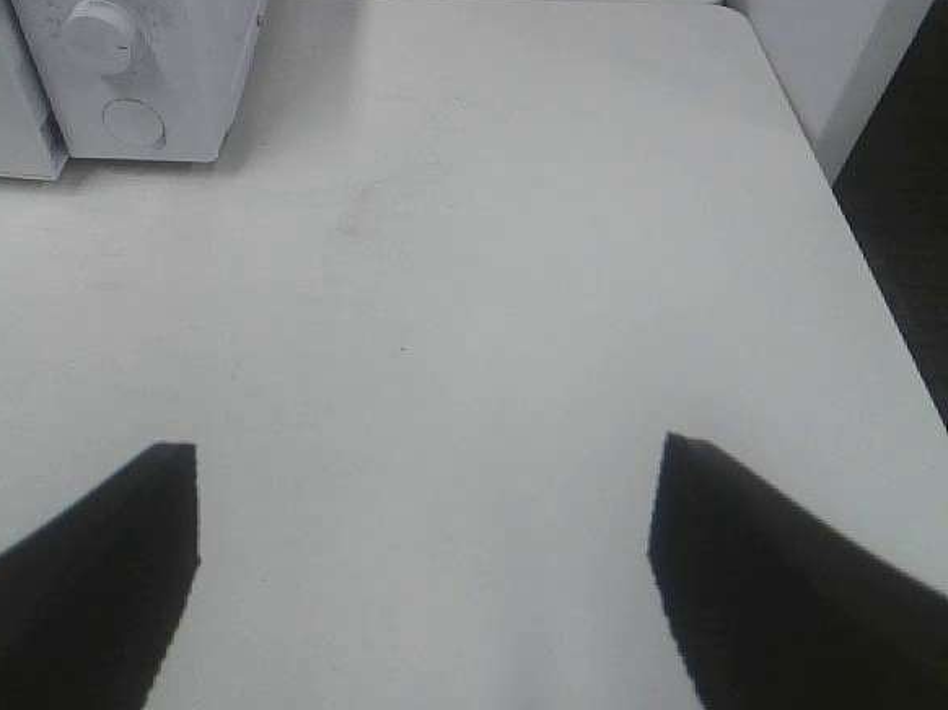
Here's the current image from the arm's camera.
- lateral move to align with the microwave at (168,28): left 134 millimetres
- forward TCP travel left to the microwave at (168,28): 373 millimetres
